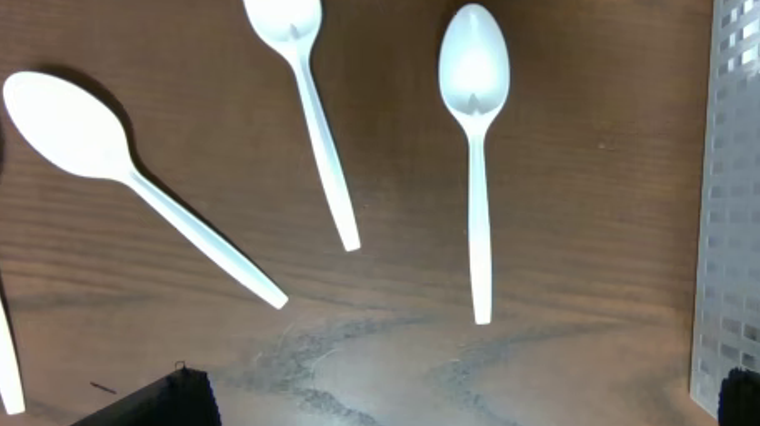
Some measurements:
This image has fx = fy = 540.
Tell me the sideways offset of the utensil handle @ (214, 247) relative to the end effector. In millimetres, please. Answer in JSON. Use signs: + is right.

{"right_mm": -128}

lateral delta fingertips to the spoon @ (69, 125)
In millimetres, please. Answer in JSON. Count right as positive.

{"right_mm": -196}

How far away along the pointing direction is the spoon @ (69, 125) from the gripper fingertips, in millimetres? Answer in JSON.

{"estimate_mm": 188}

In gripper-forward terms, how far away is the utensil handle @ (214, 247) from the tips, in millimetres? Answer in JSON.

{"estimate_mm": 172}

